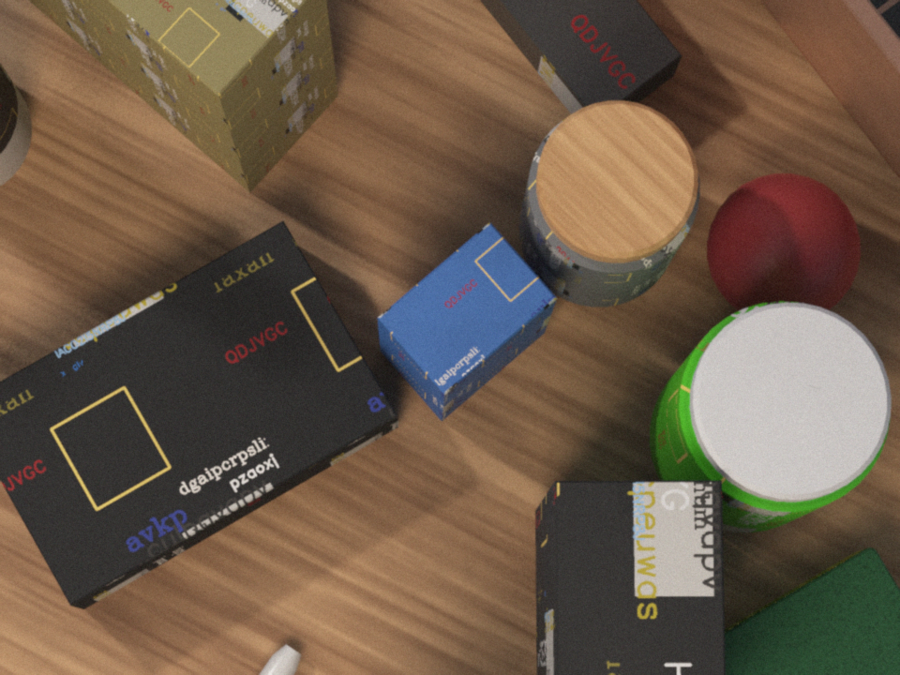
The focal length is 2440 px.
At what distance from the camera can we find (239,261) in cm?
105.1

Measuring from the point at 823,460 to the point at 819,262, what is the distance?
127 mm

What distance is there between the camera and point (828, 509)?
108.4cm

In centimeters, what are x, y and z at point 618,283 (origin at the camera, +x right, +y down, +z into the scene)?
(7.1, -2.3, 102.8)

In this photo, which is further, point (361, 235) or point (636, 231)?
point (361, 235)

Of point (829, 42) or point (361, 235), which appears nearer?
point (829, 42)

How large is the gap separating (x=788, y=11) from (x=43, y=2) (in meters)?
0.327

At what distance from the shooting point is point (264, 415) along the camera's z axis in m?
1.042

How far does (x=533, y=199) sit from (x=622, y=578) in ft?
0.561

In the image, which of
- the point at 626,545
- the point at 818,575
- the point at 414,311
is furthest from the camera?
the point at 818,575

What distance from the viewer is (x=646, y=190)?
98.7cm

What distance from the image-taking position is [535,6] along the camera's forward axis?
1078mm

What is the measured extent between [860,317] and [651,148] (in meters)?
0.164

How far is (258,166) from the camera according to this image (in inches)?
42.29

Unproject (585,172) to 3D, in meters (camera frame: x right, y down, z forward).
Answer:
(0.055, -0.067, 0.987)

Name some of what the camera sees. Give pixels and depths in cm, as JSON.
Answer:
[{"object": "box", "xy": [184, 416], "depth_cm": 104.1}]

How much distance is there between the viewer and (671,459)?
1017 millimetres

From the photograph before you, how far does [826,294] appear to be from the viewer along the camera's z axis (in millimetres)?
1046
